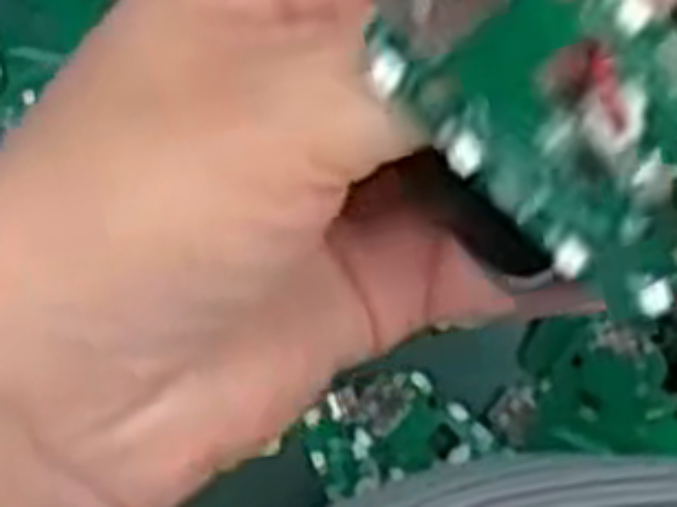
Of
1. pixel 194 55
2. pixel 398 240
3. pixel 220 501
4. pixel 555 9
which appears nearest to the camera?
pixel 555 9

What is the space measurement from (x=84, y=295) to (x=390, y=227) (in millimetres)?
62

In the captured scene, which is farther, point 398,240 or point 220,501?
point 220,501

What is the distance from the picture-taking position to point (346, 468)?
53.3 cm

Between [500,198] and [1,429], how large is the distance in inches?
2.83

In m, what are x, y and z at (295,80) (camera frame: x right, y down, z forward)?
(-0.005, -0.022, 0.215)

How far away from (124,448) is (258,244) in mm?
36

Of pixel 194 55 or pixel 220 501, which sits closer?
pixel 194 55

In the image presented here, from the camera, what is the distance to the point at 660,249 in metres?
0.227

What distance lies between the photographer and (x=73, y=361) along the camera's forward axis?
219 millimetres

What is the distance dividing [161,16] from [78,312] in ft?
0.149

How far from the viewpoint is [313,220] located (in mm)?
220

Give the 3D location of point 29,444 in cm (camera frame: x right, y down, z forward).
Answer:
(-4.1, 2.6, 22.5)

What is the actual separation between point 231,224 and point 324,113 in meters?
0.019

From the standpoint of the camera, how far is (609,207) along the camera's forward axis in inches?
8.79

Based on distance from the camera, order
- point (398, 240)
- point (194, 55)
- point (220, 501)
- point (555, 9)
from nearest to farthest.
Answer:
point (555, 9), point (194, 55), point (398, 240), point (220, 501)

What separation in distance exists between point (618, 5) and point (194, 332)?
0.067 m

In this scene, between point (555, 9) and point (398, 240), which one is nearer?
point (555, 9)

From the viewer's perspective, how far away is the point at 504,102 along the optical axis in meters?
0.214

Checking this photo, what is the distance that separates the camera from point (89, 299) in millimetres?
216

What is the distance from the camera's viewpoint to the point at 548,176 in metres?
0.220

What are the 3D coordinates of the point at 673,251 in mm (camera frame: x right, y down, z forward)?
(44, 0, 227)

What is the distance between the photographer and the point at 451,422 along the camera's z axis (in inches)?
20.82
